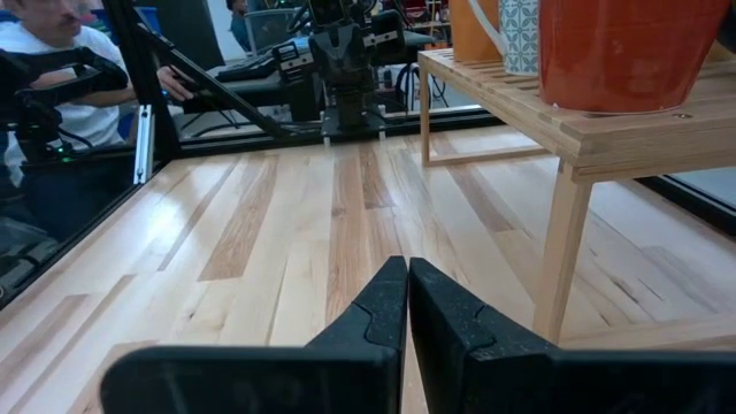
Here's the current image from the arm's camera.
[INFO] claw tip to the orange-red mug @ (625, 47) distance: 17.1 centimeters
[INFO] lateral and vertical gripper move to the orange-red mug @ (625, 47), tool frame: right 11.5 centimeters / up 6.6 centimeters
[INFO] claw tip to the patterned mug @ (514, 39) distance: 27.6 centimeters
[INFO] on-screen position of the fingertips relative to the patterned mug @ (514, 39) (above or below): below
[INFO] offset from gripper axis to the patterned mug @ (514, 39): right 10.5 centimeters / up 7.9 centimeters
